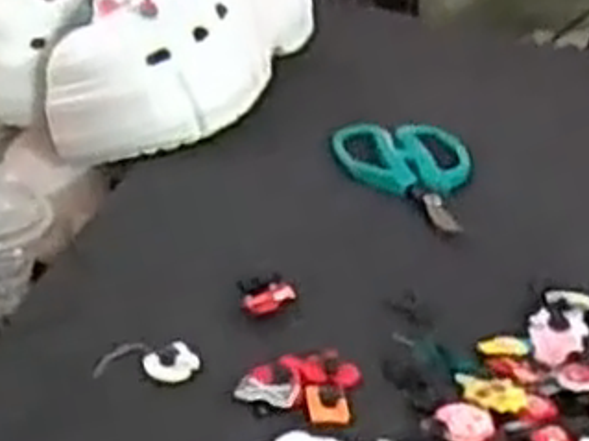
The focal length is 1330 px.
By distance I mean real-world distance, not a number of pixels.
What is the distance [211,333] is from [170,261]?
78 millimetres

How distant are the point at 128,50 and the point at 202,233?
135mm

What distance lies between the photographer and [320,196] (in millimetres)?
780

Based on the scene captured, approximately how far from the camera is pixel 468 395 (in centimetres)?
61.6

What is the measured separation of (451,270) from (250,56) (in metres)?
0.219

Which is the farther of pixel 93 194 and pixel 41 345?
pixel 93 194

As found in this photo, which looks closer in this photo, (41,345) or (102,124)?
(41,345)

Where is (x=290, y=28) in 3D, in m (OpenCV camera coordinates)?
(-0.003, -0.130, 0.924)

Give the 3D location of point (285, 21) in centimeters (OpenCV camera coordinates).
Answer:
(-0.7, -13.4, 91.6)

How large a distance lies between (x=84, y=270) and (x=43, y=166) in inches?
6.87

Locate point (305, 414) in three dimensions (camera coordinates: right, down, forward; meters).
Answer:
(0.005, 0.087, 0.592)

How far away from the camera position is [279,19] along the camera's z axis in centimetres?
91.3

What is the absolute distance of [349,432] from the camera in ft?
1.921

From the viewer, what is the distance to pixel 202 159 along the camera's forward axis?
818 millimetres

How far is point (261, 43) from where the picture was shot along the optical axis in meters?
0.877

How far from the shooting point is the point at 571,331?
0.669 m

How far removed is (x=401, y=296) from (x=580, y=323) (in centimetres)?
9.1

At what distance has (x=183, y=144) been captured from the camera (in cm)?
81.3

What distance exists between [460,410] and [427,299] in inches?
4.24

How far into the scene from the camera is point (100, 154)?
816 millimetres
